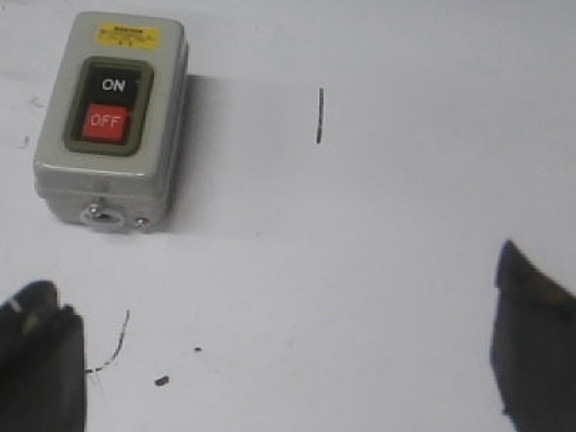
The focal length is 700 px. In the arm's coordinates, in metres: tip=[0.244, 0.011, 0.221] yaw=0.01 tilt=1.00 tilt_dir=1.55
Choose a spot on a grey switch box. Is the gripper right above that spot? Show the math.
Grey switch box: pixel (104, 161)
Spot straight below the gripper: below the picture
Gap right in the picture ≈ -0.072 m
Gap up in the picture ≈ 0.130 m
Picture right, in the arm's axes = (cos(yaw), sin(yaw)) = (cos(0.01), sin(0.01)) = (1.000, 0.010)
Picture up, in the arm's axes = (-sin(yaw), cos(yaw)) = (-0.010, 1.000)
Move = gap right * picture right + gap up * picture up = -0.072 * (1.000, 0.010) + 0.130 * (-0.010, 1.000) = (-0.073, 0.129) m
Goal = tip + move = (0.244, 0.011) + (-0.073, 0.129) = (0.171, 0.140) m
Distance to move = sqrt((-0.073)^2 + 0.129^2) = 0.148 m
Lined up (within 0.02 m)? 0.148 >= 0.02, so no
